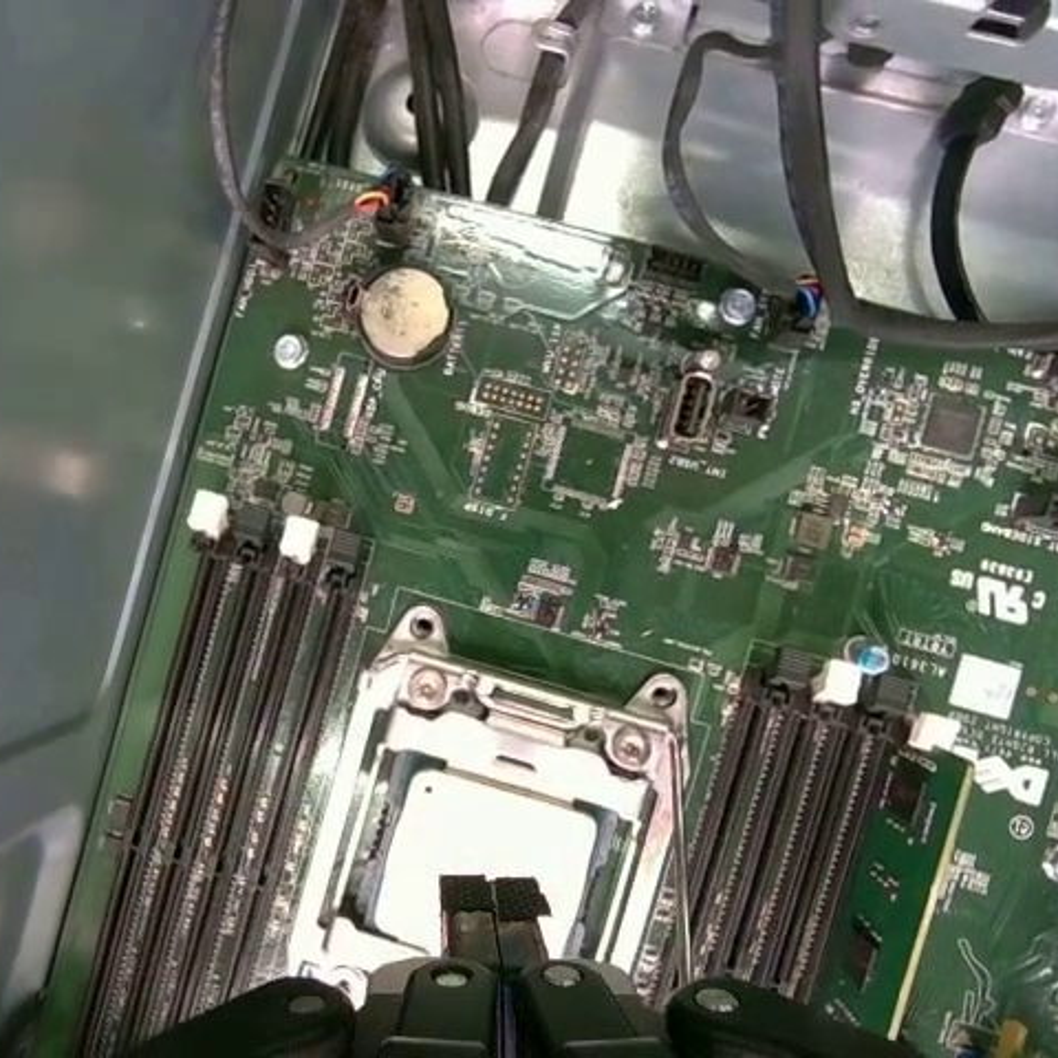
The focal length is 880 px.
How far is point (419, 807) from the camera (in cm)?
19.0
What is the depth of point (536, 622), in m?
0.196
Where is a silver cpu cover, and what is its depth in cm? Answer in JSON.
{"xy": [477, 770], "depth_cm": 19.1}
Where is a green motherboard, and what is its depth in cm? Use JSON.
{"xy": [638, 472], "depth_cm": 19.4}
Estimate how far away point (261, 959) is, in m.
0.201
